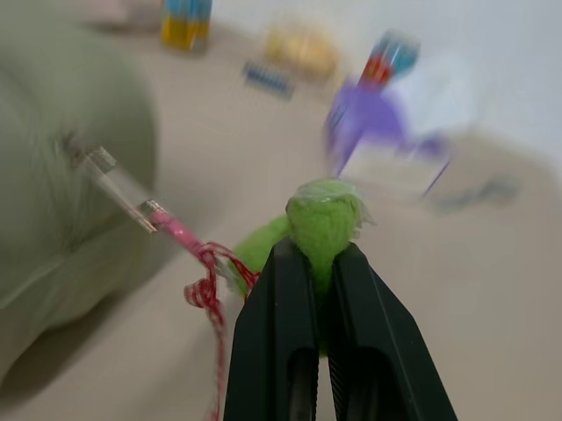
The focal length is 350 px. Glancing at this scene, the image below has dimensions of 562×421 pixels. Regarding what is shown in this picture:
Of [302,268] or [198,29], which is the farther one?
[198,29]

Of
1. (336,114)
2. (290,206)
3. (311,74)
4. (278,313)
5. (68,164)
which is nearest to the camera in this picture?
(278,313)

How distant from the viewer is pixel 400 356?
0.061 metres

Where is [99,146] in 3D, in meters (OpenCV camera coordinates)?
(-0.067, -0.024, 0.131)

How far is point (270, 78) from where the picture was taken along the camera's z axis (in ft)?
1.677

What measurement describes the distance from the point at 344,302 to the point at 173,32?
1.709 ft

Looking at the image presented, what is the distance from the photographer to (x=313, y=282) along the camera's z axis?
0.078 metres

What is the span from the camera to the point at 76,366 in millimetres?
174

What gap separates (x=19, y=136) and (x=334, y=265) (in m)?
0.108

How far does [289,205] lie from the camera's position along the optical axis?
89 millimetres

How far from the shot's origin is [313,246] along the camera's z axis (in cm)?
7.9

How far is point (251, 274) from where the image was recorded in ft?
0.357

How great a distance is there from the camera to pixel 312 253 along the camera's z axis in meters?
0.079

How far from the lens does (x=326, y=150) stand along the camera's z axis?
40.1 cm

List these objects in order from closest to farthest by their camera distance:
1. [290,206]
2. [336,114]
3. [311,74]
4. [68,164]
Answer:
[290,206], [68,164], [336,114], [311,74]

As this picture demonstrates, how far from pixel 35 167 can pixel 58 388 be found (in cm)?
11.7

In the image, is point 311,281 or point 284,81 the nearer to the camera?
point 311,281

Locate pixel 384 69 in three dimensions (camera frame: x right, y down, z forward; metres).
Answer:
(0.161, -0.209, 0.511)

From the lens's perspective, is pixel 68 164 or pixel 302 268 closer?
pixel 302 268

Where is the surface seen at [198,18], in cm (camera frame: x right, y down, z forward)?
(-11.2, -27.7, 49.6)

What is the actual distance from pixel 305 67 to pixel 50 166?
0.502 m

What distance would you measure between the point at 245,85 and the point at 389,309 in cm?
45.6
